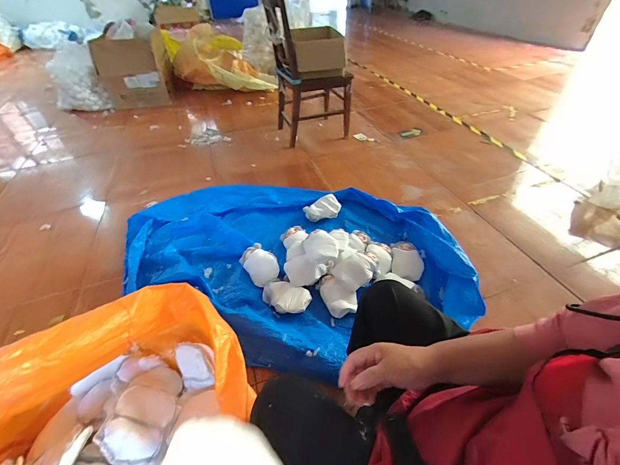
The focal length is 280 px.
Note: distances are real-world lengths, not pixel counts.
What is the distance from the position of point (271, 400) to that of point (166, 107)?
2498mm

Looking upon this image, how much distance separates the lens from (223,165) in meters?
1.720

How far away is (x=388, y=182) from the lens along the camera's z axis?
1.633m

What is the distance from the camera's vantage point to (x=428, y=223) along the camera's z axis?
119.5 centimetres

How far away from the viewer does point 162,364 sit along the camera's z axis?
832mm

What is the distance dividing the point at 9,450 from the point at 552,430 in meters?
1.141

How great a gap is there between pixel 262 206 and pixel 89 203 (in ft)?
3.036

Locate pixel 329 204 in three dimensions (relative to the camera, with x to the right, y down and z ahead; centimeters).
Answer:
(9.3, -13.3, 134.1)

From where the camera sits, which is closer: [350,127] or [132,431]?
[132,431]

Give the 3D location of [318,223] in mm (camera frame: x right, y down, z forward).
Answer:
(41, -43, 1330)

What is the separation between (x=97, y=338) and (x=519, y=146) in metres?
2.637

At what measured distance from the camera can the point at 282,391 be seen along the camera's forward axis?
0.428m

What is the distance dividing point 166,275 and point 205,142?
1.193 metres

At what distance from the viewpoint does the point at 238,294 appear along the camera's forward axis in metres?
1.060

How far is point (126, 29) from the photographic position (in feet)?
6.873

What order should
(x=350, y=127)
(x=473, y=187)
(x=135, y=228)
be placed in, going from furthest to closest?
(x=350, y=127), (x=473, y=187), (x=135, y=228)

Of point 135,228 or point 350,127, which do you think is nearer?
point 135,228

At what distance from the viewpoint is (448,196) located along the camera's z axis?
4.837 feet

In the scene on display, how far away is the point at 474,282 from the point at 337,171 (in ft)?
3.327

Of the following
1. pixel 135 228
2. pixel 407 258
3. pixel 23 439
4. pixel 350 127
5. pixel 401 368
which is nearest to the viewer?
pixel 401 368

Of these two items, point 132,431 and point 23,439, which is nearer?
point 132,431

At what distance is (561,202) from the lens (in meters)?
1.442

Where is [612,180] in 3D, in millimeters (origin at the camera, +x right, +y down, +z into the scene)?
(1350, -232, 1258)
